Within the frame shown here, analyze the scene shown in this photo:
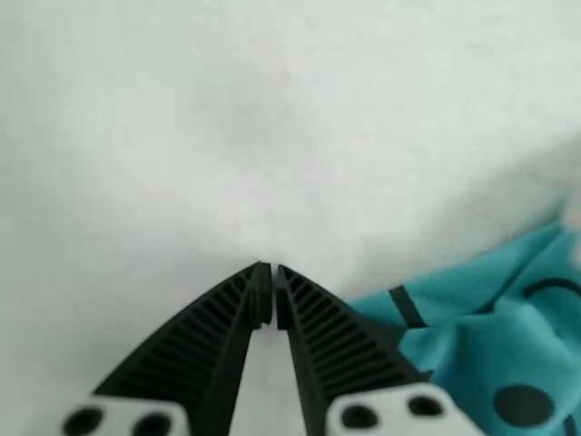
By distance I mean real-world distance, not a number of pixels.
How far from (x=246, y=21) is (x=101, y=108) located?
4.7 cm

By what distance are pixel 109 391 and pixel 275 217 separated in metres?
0.061

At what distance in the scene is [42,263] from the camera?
12.3 centimetres

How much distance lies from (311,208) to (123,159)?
0.056 meters

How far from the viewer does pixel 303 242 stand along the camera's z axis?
0.122 m

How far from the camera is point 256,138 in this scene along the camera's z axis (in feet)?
0.383

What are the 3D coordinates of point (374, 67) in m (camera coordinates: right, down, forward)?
(0.023, -0.041, 0.113)

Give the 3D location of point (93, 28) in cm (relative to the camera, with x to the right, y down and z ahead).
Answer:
(-5.3, -5.1, 11.1)

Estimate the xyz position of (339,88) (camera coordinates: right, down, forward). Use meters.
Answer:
(0.014, -0.036, 0.114)

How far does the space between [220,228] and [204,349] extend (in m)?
0.039

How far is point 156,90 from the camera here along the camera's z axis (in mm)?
114

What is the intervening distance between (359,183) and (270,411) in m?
0.076

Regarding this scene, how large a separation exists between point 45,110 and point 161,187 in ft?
0.124

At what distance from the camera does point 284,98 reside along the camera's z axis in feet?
0.376

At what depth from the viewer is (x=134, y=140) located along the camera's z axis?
0.117 metres

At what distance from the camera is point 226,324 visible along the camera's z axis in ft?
0.332

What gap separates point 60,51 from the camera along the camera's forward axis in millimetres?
112

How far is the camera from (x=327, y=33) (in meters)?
0.111
